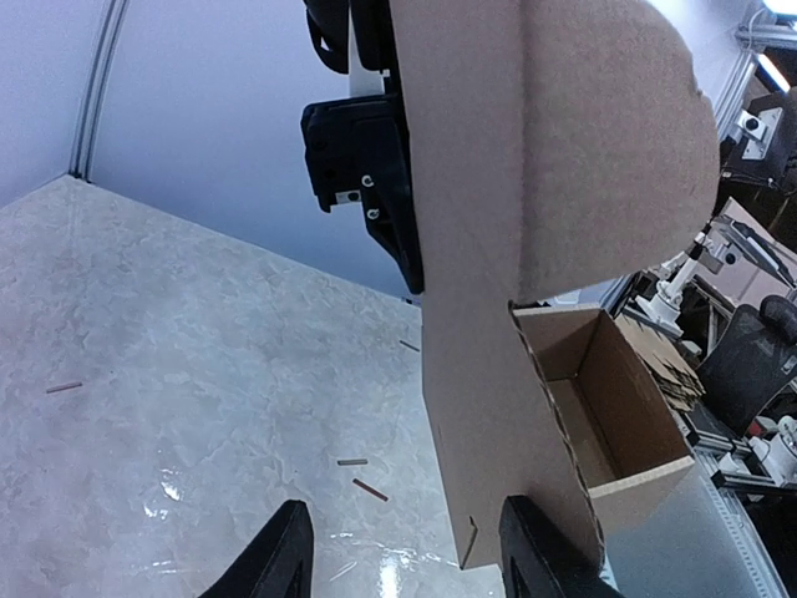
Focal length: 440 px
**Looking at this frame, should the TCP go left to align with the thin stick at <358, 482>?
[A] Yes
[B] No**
A

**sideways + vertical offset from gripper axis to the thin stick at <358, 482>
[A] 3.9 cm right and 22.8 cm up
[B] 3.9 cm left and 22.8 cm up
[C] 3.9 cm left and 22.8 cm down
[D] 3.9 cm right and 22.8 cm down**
C

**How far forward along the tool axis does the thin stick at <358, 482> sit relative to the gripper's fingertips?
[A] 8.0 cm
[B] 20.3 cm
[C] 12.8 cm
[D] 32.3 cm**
B

